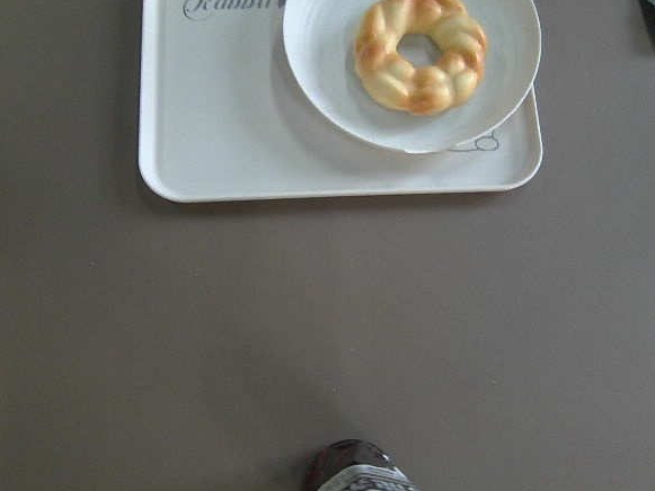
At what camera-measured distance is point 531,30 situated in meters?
0.420

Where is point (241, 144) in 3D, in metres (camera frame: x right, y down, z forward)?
(-0.067, -0.078, 0.409)

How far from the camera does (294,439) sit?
1.187ft

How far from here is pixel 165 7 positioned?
0.434 meters

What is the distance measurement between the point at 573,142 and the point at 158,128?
12.91 inches

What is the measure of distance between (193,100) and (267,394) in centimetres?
23.4

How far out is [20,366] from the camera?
0.367m

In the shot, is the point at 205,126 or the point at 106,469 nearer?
the point at 106,469

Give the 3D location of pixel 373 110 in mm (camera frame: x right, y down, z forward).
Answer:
(36, -106, 413)

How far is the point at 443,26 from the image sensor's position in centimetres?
40.9

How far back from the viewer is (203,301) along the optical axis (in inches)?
15.04

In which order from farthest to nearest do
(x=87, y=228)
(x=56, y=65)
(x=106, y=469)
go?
1. (x=56, y=65)
2. (x=87, y=228)
3. (x=106, y=469)

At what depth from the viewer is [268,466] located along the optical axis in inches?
14.06

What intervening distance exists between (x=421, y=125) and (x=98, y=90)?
0.257m

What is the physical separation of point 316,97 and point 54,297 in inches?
9.62

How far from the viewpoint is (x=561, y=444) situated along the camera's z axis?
367 mm

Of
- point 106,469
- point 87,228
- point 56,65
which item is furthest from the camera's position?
point 56,65

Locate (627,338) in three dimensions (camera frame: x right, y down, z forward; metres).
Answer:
(0.221, 0.069, 0.386)

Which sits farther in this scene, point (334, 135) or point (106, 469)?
point (334, 135)

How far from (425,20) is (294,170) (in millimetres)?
155

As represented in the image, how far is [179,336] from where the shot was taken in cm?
37.6

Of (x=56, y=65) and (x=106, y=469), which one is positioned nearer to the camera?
(x=106, y=469)

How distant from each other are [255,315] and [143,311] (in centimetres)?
8.1
